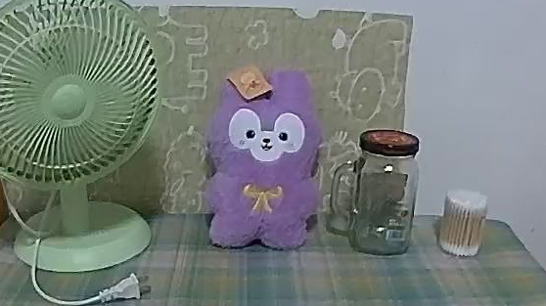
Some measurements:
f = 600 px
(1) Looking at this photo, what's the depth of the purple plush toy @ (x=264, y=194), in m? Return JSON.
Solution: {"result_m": 0.715}
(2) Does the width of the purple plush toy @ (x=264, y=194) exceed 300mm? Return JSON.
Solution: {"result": false}
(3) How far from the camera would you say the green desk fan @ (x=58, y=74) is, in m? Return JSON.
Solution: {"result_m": 0.564}
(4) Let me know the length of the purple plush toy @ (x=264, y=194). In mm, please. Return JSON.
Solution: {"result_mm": 180}
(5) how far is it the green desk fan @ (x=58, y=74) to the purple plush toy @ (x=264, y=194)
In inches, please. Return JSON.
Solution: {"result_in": 11.1}
